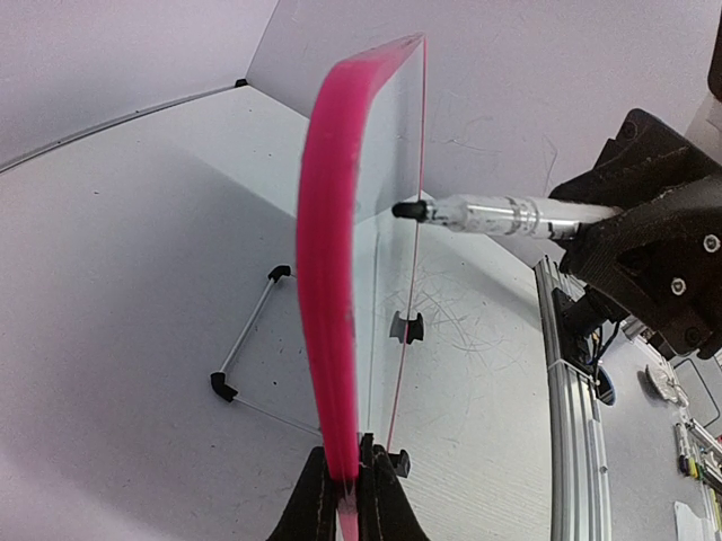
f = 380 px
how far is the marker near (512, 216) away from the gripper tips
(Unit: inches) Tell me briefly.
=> About 2.9 inches straight-line.
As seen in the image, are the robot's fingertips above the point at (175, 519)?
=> Yes.
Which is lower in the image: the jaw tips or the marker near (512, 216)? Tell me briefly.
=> The jaw tips are lower in the image.
